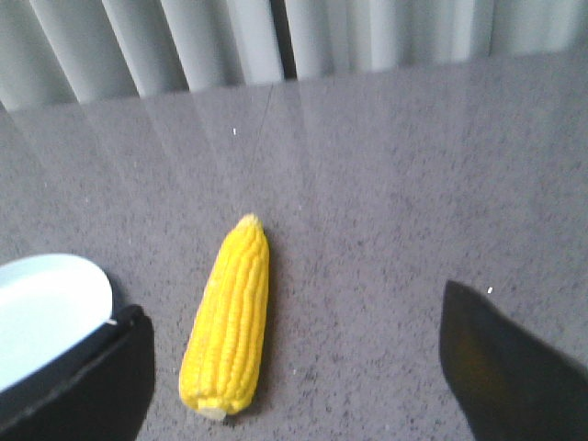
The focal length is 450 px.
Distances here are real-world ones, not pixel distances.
Point (36, 167) and point (378, 104) sit about forty-six centimetres from each other.
A straight line from point (396, 404) to point (81, 239) would be thirty-five centimetres long.
From the camera's viewpoint, the farther of point (81, 239) and point (40, 408) is point (81, 239).
The camera sees point (378, 104) at a depth of fifty-nine centimetres.
Looking through the camera, point (353, 358) is about thirty-two centimetres away.
In camera coordinates, point (36, 167) has a depth of sixty centimetres.
